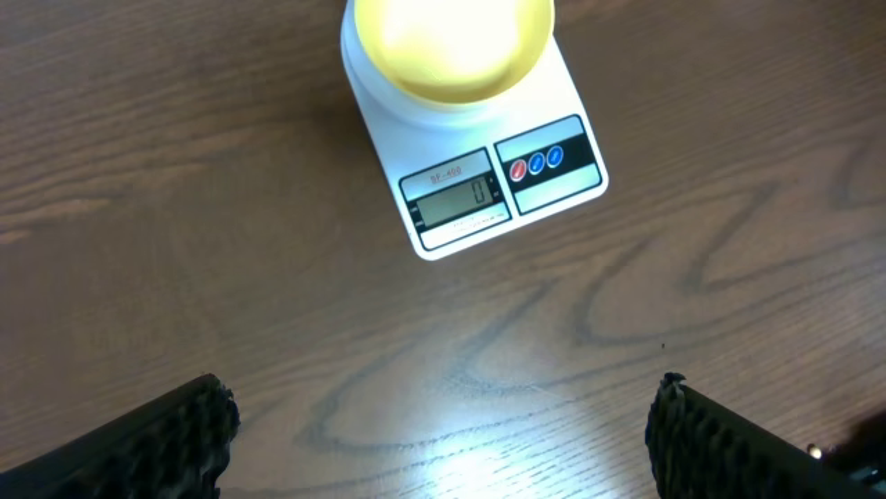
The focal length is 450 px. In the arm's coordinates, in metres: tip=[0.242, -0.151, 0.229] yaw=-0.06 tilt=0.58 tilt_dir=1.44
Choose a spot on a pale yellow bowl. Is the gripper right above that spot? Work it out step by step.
Pale yellow bowl: pixel (453, 49)
Spot straight below the gripper: (429, 334)
Gap right in the image ≈ 0.012 m
Gap up in the image ≈ 0.194 m
Image right, in the arm's axes = (cos(yaw), sin(yaw)) = (cos(-0.06), sin(-0.06)) = (0.998, -0.060)
Image up, in the arm's axes = (-sin(yaw), cos(yaw)) = (0.060, 0.998)
Move = gap right * image right + gap up * image up = 0.012 * (0.998, -0.060) + 0.194 * (0.060, 0.998) = (0.024, 0.193) m
New position = tip + move = (0.242, -0.151) + (0.024, 0.193) = (0.266, 0.042) m
Distance to move = sqrt(0.024^2 + 0.193^2) = 0.194 m
Lined up (within 0.02 m)? 0.194 >= 0.02, so no
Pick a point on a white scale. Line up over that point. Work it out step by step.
White scale: pixel (490, 167)
Spot straight below the gripper: (429, 334)
Gap right in the image ≈ 0.042 m
Gap up in the image ≈ 0.120 m
Image right, in the arm's axes = (cos(yaw), sin(yaw)) = (cos(-0.06), sin(-0.06)) = (0.998, -0.060)
Image up, in the arm's axes = (-sin(yaw), cos(yaw)) = (0.060, 0.998)
Move = gap right * image right + gap up * image up = 0.042 * (0.998, -0.060) + 0.120 * (0.060, 0.998) = (0.049, 0.117) m
New position = tip + move = (0.242, -0.151) + (0.049, 0.117) = (0.291, -0.034) m
Distance to move = sqrt(0.049^2 + 0.117^2) = 0.127 m
Lined up before moving (within 0.02 m)? 0.127 >= 0.02, so no
